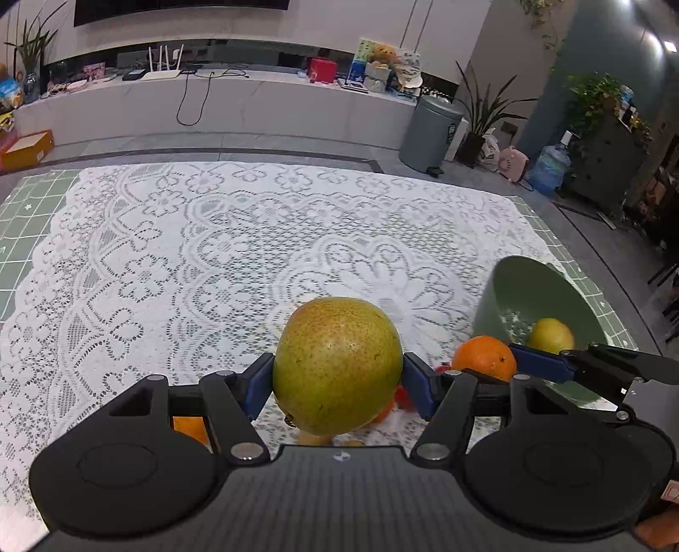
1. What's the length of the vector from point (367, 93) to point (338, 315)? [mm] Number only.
1751
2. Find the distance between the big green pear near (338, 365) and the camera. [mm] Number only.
118
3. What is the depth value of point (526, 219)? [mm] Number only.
632
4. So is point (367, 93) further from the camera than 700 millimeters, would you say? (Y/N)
Y
